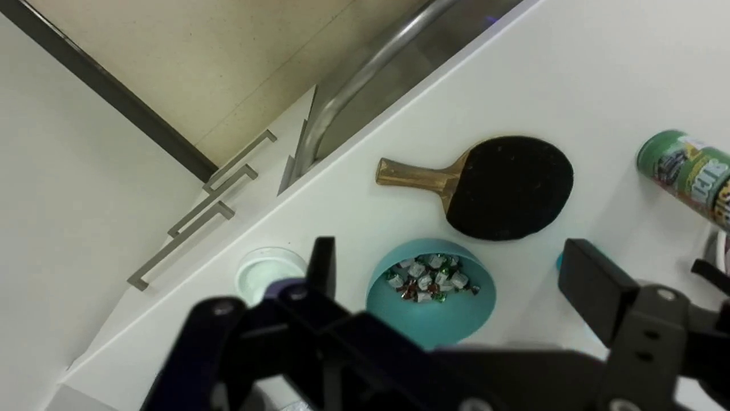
Is the black paddle at (510, 188) nearer to the camera than the spot at (154, 41), or the other way round? The black paddle at (510, 188)
Is the spot at (543, 229) further back in the scene than the spot at (94, 321)? Nope
Can you tell me which is farther away, the spot at (133, 135) or the spot at (425, 249)? The spot at (133, 135)
I'd like to know the distance between the black paddle at (510, 188) and the spot at (154, 41). Give it in cm. No need to be exact. 124 cm
I want to know how far the spot at (425, 249) is from the spot at (543, 229). Give it in cm. No need to be exact. 19 cm
Where along the depth axis is the spot at (600, 61), counting from the camera? Give it in cm. No need to be exact. 48 cm
What distance is the spot at (550, 105) from the camera at? Give it in cm. No need to be exact. 50 cm
